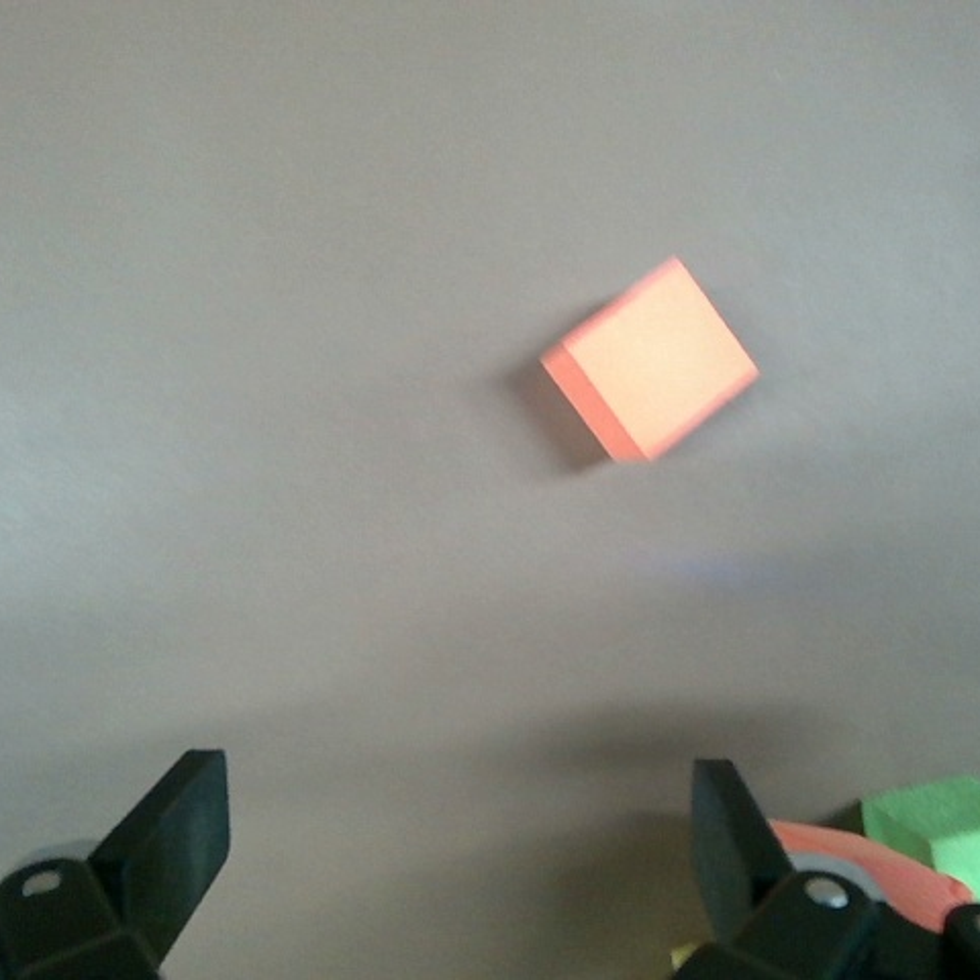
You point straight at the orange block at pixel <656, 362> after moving seventy-one millimetres right and one hundred five millimetres up.
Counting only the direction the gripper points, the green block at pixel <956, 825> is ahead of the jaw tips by one hundred ninety-nine millimetres.
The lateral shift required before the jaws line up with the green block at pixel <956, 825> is two hundred twenty-one millimetres right.
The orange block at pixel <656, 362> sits three hundred thirty-three millimetres from the camera.
